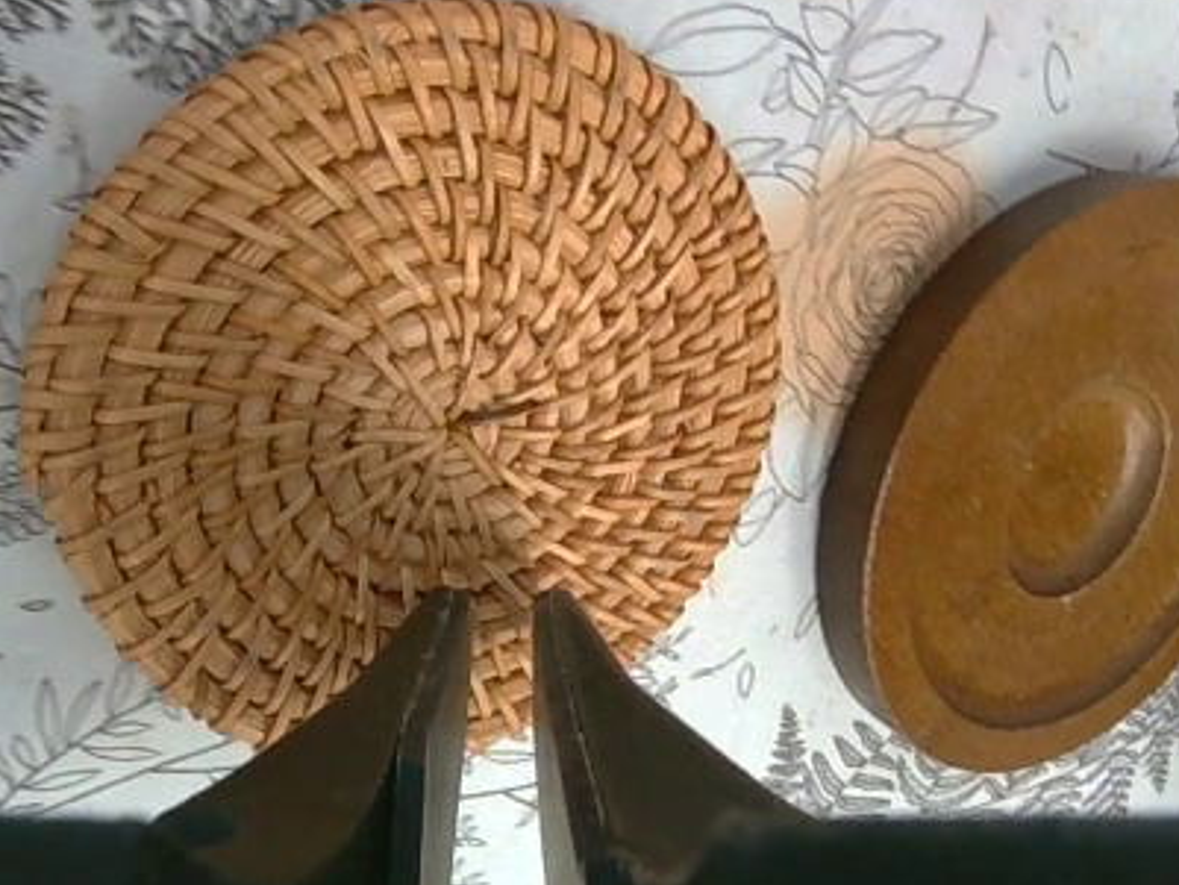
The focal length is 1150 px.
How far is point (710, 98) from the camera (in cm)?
15.0
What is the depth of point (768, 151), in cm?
15.7
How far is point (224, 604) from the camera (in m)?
0.13
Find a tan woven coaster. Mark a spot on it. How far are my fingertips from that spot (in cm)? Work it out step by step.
Where the fingertips would meet: at (493, 608), depth ≈ 14.9 cm
Tan woven coaster: at (413, 316), depth ≈ 13.1 cm
Ahead = object depth − fingertip depth = 13.1 − 14.9 = -1.8 cm
Right of the fingertips ≈ -0.9 cm
Down from the fingertips ≈ -3.6 cm
Total distance = √(ahead² + right² + down²) = √((-1.8)² + (-0.9)² + (-3.6)²) = 4.1 cm
